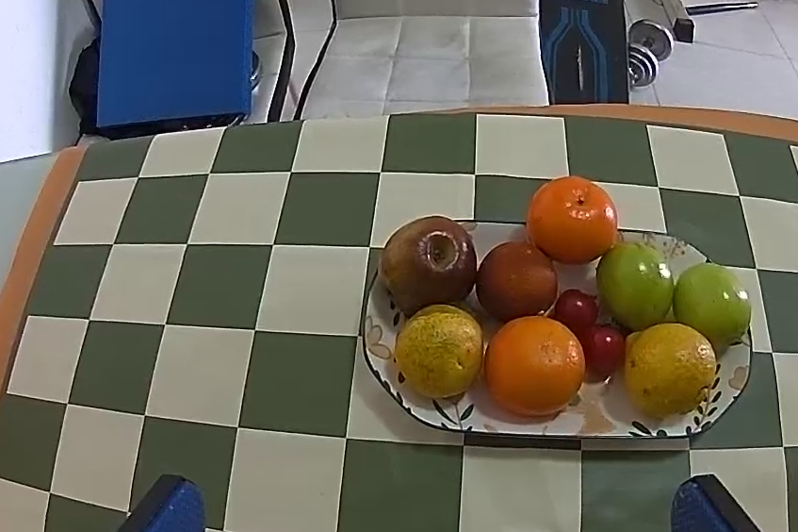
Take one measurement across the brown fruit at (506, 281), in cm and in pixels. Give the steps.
Actual size ~ 5.3 cm
Opposite edges: (476, 288), (555, 271)
Size in the image = sqrt((555 - 476)**2 + (288 - 271)**2) = 81 px
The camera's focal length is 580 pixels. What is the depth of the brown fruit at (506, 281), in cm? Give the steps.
Depth = focal length * actual size / size in the image = 580 * 5.3 / 81 = 38.0 cm
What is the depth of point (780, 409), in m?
0.381
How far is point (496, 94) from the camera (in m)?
0.933
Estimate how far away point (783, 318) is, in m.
0.414
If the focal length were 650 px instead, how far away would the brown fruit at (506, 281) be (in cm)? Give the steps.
Depth = focal length * actual size / size in the image = 650 * 5.3 / 81 = 42.5 cm
